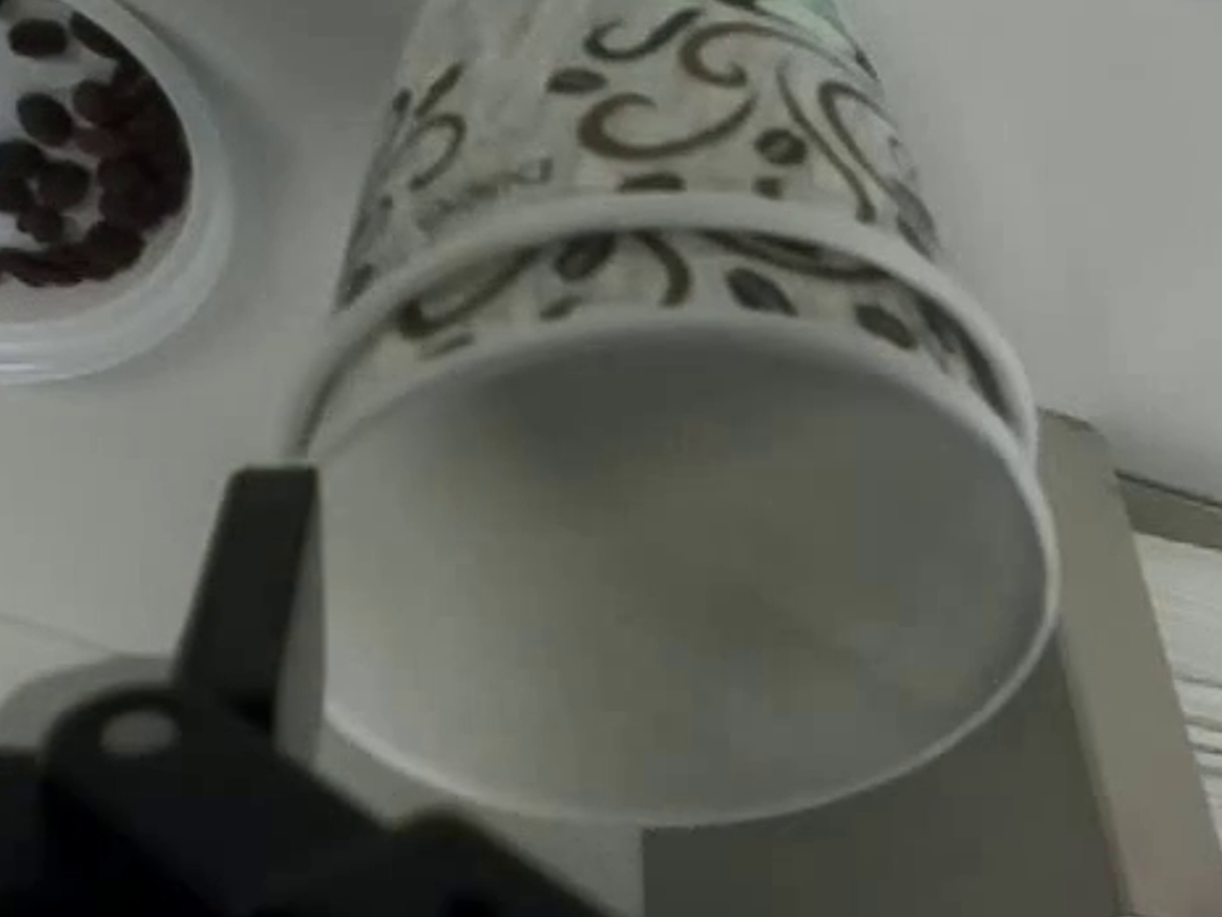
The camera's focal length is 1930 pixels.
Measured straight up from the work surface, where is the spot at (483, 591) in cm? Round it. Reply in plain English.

Its height is 13 centimetres.

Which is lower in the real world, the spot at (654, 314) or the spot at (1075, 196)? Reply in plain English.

The spot at (1075, 196) is lower.

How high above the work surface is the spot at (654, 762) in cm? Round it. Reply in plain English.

Its height is 14 centimetres.

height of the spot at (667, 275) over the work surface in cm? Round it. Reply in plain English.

It's 13 centimetres up.

